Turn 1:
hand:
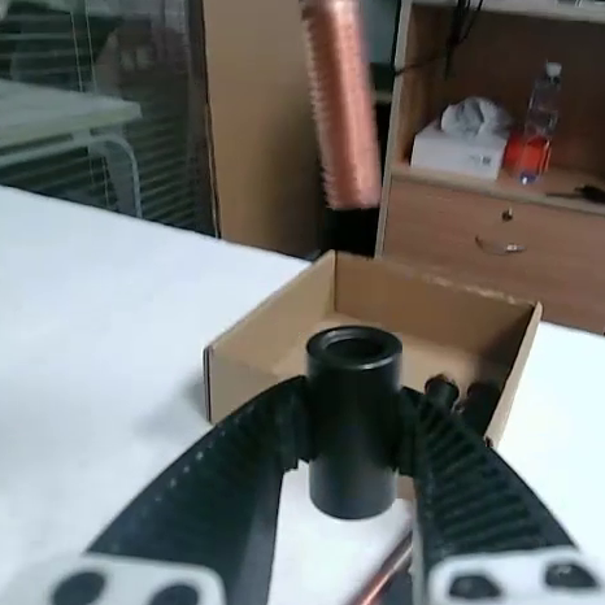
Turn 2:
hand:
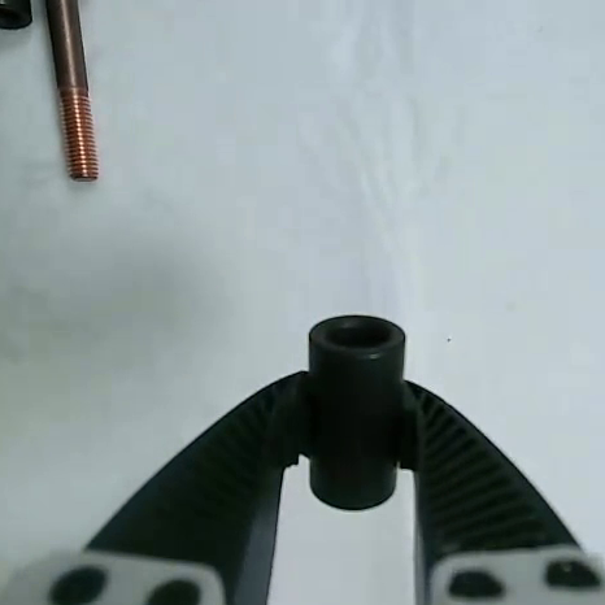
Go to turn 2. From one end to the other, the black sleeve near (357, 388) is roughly 0.044 metres.
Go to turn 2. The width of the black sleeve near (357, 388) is 0.020 metres.
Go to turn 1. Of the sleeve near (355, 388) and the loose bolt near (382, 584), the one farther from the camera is the loose bolt.
